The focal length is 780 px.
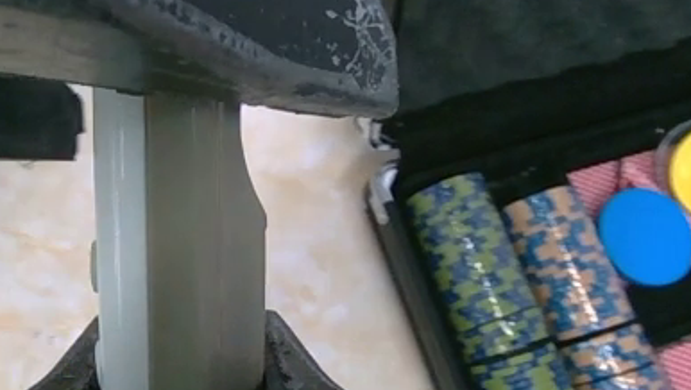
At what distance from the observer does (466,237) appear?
14.25 inches

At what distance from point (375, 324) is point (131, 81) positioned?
31.8cm

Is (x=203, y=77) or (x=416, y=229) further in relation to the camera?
(x=416, y=229)

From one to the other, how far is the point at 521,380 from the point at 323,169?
0.461 ft

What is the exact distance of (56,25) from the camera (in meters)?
0.051

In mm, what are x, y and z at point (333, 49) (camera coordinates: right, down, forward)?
(-2, -18, 96)

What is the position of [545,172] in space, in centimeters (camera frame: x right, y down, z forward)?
(9.6, -1.1, 40.4)

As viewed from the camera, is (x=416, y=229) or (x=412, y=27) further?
(x=416, y=229)

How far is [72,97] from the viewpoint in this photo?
0.156m

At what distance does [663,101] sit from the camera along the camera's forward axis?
431mm

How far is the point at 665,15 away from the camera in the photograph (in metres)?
0.416

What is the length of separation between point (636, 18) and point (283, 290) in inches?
8.54

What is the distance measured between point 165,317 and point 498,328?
0.278 m

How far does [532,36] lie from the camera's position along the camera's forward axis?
0.378m

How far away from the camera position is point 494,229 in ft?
1.203

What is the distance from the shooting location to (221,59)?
0.246ft

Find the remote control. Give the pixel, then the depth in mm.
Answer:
(170, 253), 90 mm

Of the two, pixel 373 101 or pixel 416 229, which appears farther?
pixel 416 229
